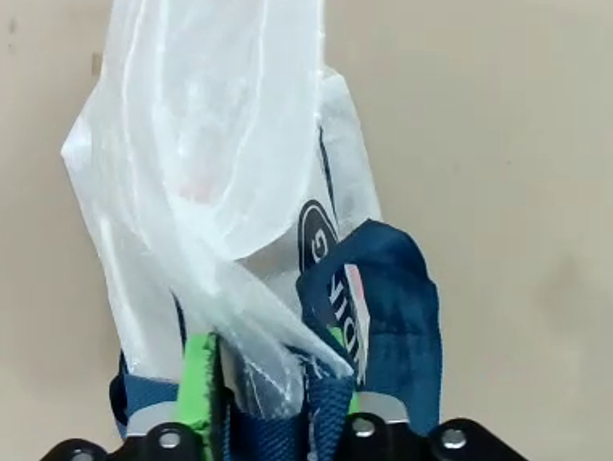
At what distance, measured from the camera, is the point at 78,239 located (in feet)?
1.132

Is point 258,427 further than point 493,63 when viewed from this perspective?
No

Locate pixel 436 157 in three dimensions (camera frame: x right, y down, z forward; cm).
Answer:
(8.2, -4.6, 35.6)

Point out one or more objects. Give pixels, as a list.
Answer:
- navy strap handles [391, 305]

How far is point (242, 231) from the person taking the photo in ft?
0.412

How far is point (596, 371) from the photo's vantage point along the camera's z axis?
416 mm

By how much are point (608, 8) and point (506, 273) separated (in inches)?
7.75

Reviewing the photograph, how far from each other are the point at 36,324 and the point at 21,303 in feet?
0.056

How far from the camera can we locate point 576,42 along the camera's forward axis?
13.51 inches

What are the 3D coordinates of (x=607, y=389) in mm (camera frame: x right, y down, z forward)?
(248, 130, 423)

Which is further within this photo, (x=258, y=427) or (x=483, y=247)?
(x=483, y=247)

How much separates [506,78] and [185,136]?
279 millimetres

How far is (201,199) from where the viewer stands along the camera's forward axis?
0.125 m

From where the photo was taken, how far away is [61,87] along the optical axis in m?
0.320

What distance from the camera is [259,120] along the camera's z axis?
0.126m

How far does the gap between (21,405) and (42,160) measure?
0.179m

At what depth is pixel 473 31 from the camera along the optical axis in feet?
1.102
